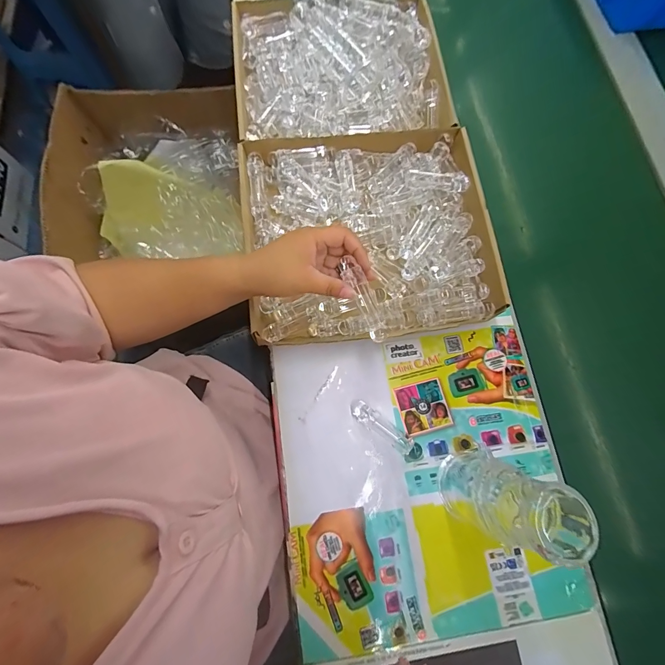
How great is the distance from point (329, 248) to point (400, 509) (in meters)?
0.308

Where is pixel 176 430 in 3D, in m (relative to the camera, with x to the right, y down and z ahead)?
(-0.127, 0.080, 0.284)

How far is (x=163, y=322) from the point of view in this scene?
0.375 meters

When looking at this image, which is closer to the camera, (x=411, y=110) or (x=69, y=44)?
(x=411, y=110)

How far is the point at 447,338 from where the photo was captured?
46.1cm

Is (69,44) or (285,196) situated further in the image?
(69,44)

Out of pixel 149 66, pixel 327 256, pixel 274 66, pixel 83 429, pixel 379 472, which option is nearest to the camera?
pixel 83 429

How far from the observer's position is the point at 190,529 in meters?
0.257

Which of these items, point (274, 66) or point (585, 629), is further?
point (274, 66)

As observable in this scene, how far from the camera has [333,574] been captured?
0.385 meters

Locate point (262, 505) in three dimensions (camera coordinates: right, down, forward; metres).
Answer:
(-0.084, 0.207, 0.416)

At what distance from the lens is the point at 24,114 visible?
4.598 ft

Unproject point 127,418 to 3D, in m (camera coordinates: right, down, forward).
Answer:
(-0.150, 0.063, 0.253)

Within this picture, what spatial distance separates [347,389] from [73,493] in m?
0.292

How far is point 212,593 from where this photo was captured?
253 millimetres

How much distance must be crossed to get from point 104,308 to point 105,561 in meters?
0.237

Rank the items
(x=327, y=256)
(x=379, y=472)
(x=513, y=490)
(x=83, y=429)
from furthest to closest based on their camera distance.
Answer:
(x=379, y=472) → (x=327, y=256) → (x=513, y=490) → (x=83, y=429)

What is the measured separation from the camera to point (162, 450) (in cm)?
26.1

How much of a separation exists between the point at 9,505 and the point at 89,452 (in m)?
0.044

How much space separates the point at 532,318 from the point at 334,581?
2.834 ft

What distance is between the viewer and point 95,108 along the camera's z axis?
2.252 ft

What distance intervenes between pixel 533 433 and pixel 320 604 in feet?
1.039

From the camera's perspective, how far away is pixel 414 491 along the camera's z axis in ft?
1.354
